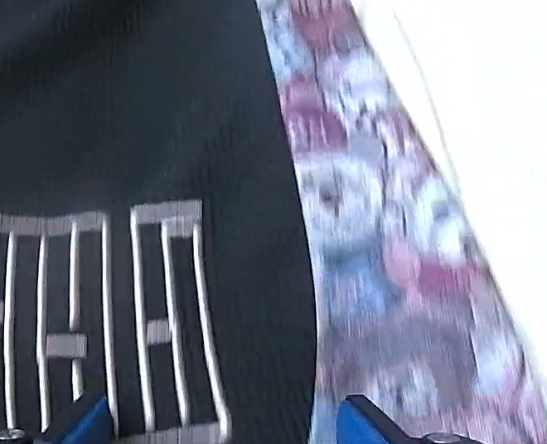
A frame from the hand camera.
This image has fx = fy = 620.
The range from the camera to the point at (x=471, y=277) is 17.5 cm.
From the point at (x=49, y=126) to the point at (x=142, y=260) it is 6.5 cm.
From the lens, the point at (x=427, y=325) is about 17.0 cm away.
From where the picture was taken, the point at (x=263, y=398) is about 16.4 cm away.
